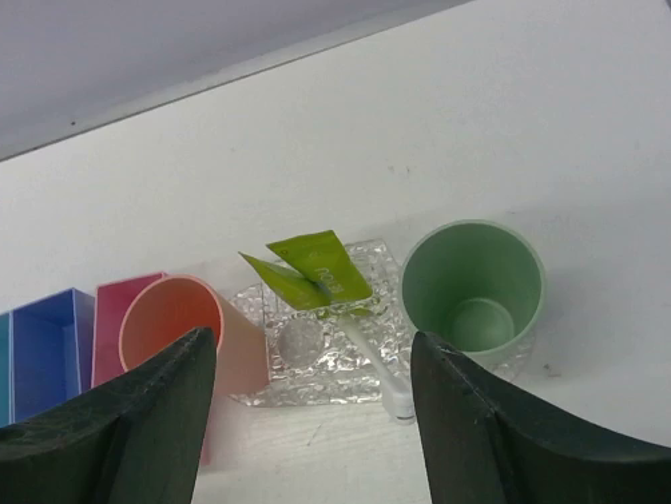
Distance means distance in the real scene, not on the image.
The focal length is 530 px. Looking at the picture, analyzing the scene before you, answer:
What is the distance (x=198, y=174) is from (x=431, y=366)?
50.3 cm

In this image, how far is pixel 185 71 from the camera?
642 mm

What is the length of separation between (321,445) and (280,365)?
0.263ft

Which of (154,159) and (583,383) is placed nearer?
(583,383)

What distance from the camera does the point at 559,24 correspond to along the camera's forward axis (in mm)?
516

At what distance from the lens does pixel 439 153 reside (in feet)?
1.66

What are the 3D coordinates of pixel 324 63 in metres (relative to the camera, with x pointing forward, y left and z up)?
(0.583, 0.013, 0.205)

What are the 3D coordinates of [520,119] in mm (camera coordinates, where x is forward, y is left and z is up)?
(494, -170, 122)

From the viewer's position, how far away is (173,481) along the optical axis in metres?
0.10

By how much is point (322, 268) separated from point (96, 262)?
1.098 ft

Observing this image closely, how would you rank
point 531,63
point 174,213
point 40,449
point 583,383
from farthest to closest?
point 174,213, point 531,63, point 583,383, point 40,449

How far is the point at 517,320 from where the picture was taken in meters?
0.41

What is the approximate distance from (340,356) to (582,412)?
0.20 m

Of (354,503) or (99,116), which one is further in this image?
(99,116)

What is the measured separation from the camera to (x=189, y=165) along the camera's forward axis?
590mm

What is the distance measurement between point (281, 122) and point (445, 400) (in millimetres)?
501

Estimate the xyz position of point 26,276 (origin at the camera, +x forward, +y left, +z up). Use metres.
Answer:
(0.606, 0.366, -0.028)

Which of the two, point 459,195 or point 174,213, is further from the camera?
point 174,213

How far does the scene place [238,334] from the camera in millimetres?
387

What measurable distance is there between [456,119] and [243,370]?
308 millimetres

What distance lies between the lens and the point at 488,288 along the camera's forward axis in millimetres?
419

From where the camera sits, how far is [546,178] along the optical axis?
18.42 inches

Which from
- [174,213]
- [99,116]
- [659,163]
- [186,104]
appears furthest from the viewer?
[99,116]
